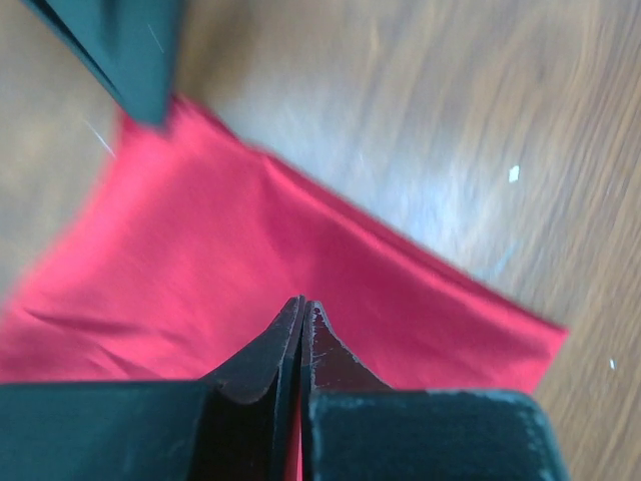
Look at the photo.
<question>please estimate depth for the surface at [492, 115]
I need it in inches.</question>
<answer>7.7</answer>
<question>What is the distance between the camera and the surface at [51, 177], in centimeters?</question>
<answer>18.4</answer>
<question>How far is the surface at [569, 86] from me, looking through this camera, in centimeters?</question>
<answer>19.8</answer>
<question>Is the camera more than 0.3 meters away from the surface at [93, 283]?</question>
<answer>No</answer>
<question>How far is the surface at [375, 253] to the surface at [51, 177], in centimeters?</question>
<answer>15.9</answer>
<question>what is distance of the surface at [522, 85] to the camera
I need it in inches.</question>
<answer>7.7</answer>
